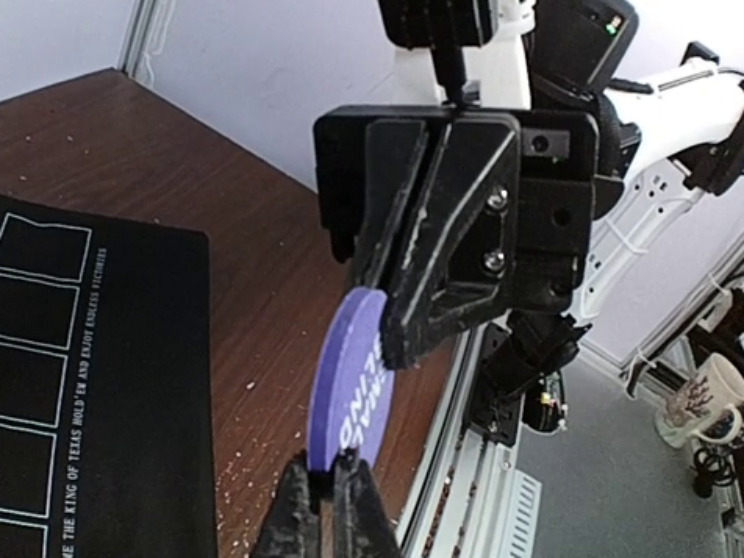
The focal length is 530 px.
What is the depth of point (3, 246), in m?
0.46
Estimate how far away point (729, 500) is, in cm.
57.1
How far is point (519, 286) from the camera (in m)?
0.17
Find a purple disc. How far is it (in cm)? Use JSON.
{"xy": [350, 394], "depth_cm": 9.4}
